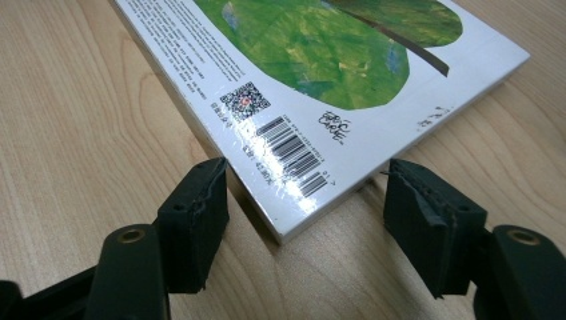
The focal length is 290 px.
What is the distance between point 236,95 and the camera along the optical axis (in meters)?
0.100

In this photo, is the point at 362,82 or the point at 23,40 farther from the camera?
the point at 23,40

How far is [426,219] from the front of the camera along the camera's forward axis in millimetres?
70

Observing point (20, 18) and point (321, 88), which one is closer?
point (321, 88)

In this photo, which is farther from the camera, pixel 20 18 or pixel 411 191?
pixel 20 18

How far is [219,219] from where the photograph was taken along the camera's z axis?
82 millimetres

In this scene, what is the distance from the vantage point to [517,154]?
119 millimetres

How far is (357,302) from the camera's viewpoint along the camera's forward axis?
96 millimetres

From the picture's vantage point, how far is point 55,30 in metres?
0.146

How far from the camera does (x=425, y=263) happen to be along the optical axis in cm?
7.3

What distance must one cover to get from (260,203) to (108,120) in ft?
0.277

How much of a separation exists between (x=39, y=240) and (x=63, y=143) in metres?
0.040

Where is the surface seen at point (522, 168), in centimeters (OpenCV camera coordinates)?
(9.7, 0.4, 11.6)

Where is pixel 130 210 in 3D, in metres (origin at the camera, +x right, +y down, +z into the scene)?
(-0.057, 0.019, 0.108)

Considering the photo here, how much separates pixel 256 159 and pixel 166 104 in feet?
0.203

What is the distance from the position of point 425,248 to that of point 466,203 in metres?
0.015

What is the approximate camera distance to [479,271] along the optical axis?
64mm
